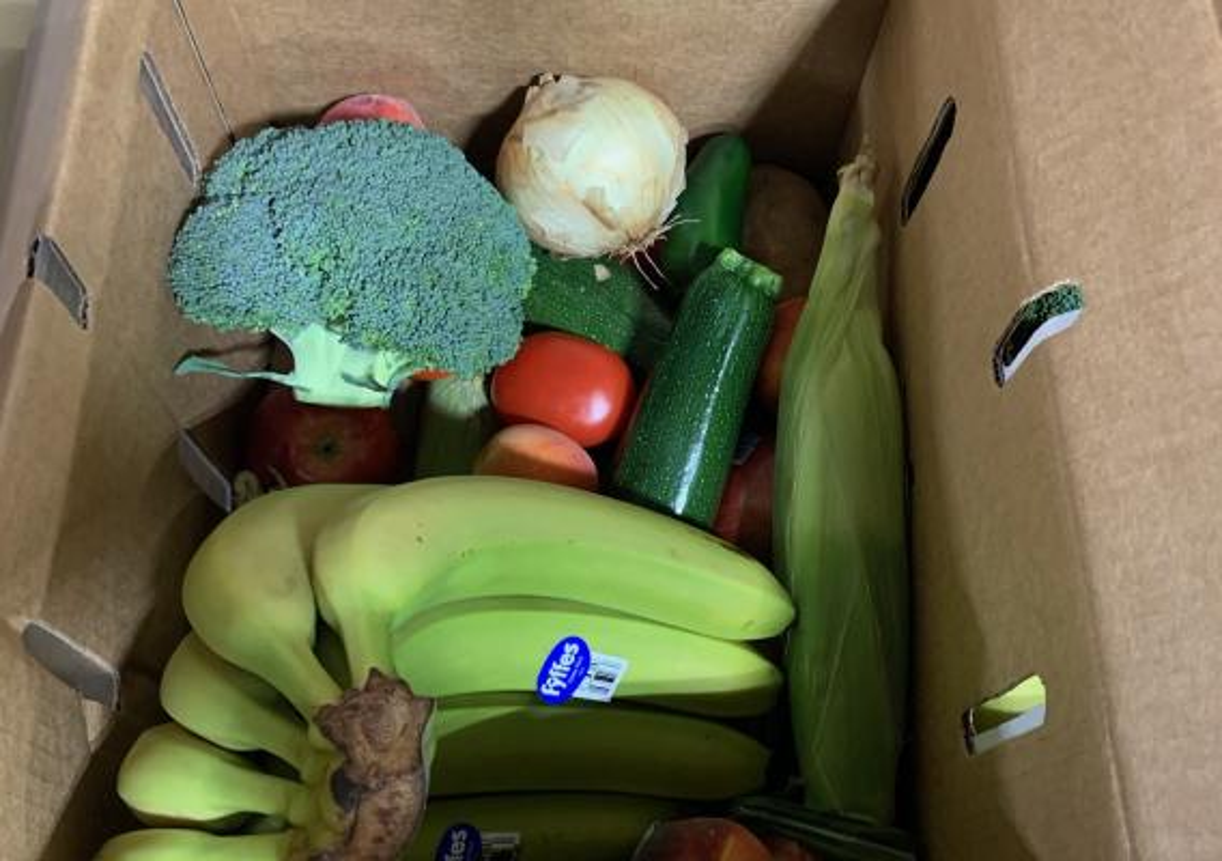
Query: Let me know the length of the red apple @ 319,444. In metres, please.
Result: 0.07 m
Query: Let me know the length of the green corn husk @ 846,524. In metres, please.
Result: 0.27 m
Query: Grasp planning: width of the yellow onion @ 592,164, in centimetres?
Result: 8 cm
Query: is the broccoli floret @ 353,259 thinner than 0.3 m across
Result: Yes
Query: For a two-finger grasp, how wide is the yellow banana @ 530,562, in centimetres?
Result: 4 cm
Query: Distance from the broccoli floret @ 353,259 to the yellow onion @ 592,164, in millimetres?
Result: 125 mm
